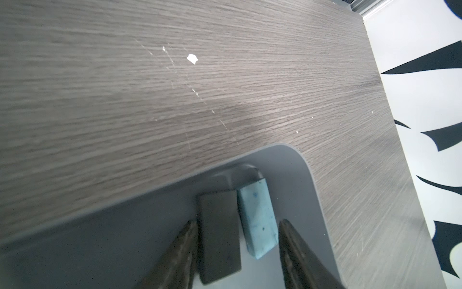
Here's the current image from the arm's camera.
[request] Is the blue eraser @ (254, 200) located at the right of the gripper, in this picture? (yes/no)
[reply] Yes
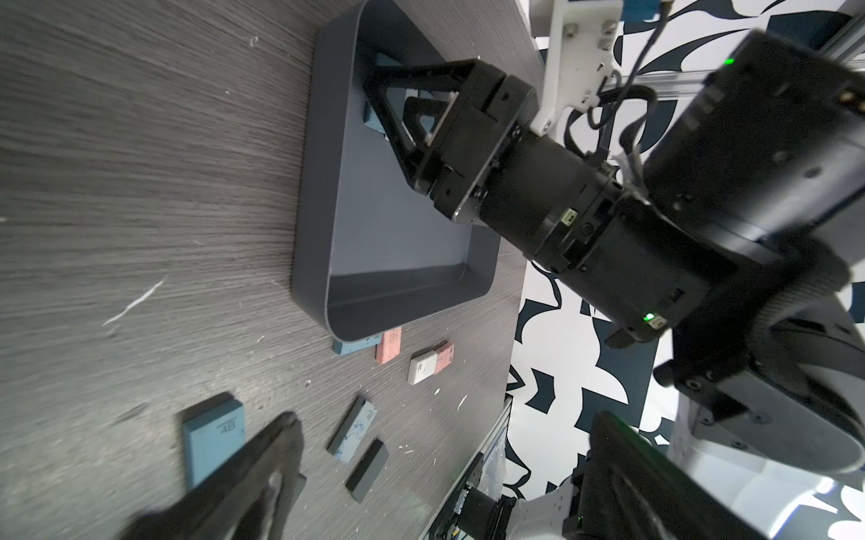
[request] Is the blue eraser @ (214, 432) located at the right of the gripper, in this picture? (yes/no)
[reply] No
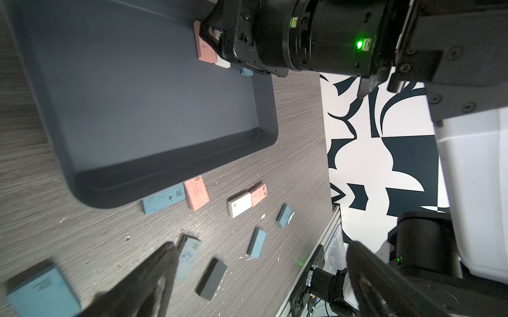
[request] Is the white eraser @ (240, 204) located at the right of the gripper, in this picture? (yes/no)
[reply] No
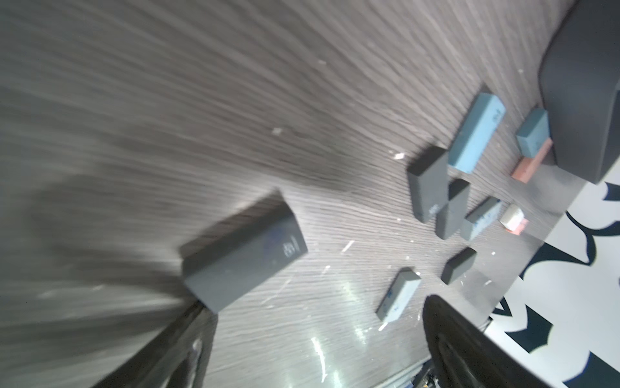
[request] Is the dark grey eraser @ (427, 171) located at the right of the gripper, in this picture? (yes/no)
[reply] Yes
